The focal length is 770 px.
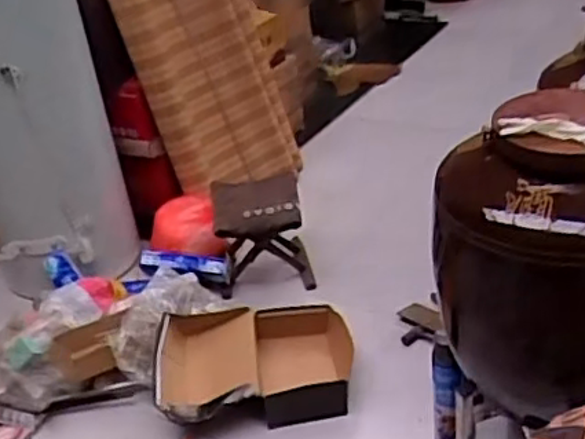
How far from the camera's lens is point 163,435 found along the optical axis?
183.7 centimetres

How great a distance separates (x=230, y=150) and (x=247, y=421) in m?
0.984

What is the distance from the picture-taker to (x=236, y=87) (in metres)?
2.454

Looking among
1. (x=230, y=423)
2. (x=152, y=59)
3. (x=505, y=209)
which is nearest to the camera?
(x=505, y=209)

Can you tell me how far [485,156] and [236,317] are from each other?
2.994ft

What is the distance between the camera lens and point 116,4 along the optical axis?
2030 mm

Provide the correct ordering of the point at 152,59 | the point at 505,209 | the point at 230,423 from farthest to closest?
the point at 152,59, the point at 230,423, the point at 505,209

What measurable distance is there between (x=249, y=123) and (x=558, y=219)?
4.922 feet

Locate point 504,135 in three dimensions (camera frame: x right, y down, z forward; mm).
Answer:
(330, -131, 1198)

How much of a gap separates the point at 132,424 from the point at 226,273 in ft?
1.737

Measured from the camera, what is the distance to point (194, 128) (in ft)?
7.708

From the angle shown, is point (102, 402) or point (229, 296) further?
point (229, 296)

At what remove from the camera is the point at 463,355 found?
1.465 metres

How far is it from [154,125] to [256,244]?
17.79 inches

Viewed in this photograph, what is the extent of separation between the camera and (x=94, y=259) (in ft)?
7.262

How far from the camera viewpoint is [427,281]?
216.5cm

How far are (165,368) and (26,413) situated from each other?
0.347 m

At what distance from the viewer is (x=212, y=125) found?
241.5cm

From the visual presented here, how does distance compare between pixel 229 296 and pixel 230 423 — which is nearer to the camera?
pixel 230 423

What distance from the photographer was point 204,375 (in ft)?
6.320

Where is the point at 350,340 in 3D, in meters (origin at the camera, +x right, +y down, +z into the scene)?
(0.150, 0.315, 2.005)

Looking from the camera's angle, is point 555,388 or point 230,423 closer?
point 555,388

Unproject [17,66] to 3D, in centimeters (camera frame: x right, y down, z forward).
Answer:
(-64.3, -35.7, 180.4)
